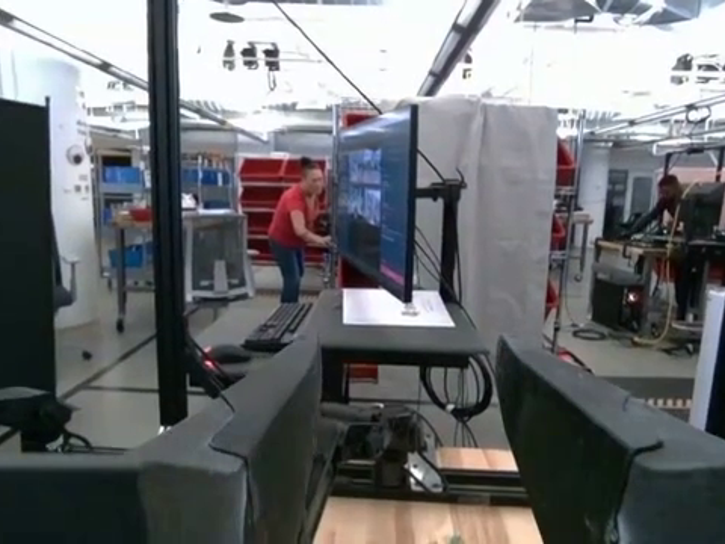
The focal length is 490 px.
Measured from the camera, the surface at (613, 330) is 4.68 m away.
The actual distance between the surface at (697, 399) and the surface at (305, 100) is close to 4.28 m.
distance from the surface at (444, 228) to the surface at (613, 330) is roughly 3.86 m
From the look of it, the surface at (487, 514) is 0.77 m from the camera.
Between the surface at (189, 94) and the surface at (444, 228), the one that lies farther from the camera is the surface at (189, 94).
Measured from the camera, the surface at (305, 100) is 5.13 m away.
In this image, the surface at (697, 399) is behind the surface at (160, 370) by roughly 1.64 m.
